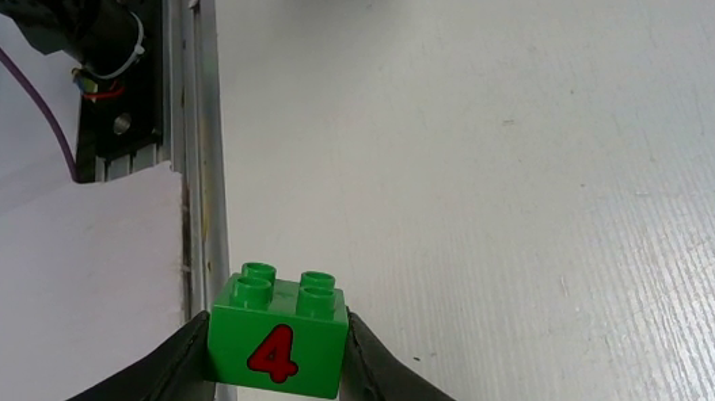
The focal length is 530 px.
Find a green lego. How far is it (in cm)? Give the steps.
Pixel: (278, 332)
Edge pixels: (210, 318), (346, 339)
Span in pixels = √((346 − 210)² + (339 − 318)²) = 138 px
True span ≈ 3.2 cm
Depth = focal length × true span / span in pixels = 530 × 3.2 / 138 = 12.3 cm
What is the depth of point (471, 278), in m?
0.30
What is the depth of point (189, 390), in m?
0.11
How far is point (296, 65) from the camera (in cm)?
40.3
